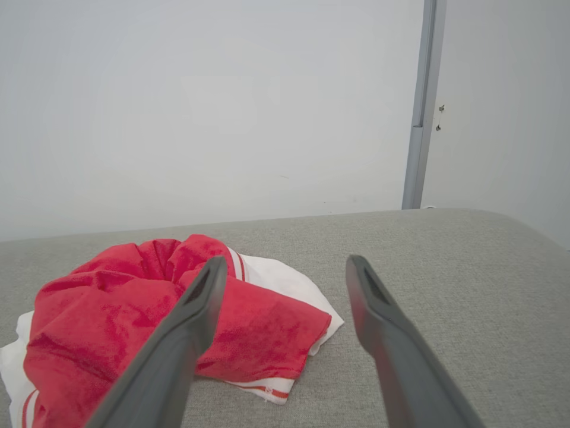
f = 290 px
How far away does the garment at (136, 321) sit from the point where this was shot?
203mm.
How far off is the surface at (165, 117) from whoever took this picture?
523mm.
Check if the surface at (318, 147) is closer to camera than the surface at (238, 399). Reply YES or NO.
NO.
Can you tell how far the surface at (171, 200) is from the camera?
587mm.
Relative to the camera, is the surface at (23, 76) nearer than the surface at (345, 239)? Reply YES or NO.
NO.
